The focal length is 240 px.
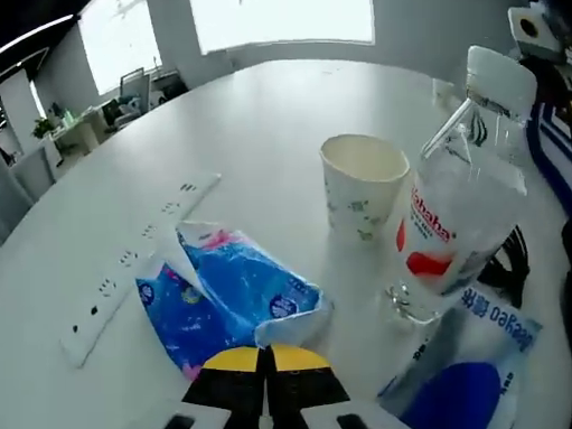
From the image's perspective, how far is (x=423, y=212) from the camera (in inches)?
3.86

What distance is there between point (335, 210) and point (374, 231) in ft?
0.134

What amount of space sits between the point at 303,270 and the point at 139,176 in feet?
1.177

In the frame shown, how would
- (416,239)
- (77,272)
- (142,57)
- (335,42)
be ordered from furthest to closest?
(142,57)
(335,42)
(77,272)
(416,239)

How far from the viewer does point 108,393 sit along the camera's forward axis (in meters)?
0.119

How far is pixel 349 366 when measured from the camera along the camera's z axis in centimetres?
13.9

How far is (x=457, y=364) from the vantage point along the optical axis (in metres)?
0.111

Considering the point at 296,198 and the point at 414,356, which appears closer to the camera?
the point at 414,356

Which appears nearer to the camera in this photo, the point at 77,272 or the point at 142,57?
the point at 77,272

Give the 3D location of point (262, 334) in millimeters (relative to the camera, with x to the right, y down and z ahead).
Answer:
(-11, 57, 102)

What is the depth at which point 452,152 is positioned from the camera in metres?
0.078

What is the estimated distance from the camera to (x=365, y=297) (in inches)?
6.97

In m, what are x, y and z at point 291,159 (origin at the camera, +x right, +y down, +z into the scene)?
(0.008, -0.079, 0.337)

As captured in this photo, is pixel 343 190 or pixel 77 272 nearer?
pixel 343 190

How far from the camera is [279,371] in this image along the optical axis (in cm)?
7.8

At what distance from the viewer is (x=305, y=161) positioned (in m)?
0.329

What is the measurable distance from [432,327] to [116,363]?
271mm

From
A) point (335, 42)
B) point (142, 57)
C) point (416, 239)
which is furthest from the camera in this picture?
point (142, 57)

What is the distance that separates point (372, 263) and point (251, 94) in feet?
2.135

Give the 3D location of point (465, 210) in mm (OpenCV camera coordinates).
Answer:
(74, -3, 78)

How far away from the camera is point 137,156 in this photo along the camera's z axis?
0.458 meters

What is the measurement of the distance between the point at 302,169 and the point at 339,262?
0.152 meters

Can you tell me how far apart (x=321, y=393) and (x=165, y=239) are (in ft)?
0.798
